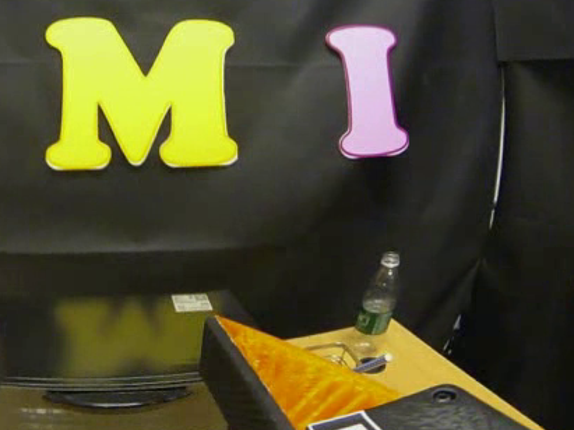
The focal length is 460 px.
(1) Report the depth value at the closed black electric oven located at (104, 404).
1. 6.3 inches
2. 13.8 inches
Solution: 2
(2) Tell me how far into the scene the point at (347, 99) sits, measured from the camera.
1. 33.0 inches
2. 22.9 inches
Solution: 1
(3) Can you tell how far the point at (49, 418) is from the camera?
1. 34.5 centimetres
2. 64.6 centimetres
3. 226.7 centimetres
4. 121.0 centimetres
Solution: 1
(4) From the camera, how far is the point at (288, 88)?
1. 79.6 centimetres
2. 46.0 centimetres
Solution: 1
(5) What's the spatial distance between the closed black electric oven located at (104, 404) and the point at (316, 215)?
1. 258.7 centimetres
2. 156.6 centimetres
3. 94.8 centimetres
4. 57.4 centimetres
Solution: 4
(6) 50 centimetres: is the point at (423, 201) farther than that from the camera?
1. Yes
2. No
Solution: 1
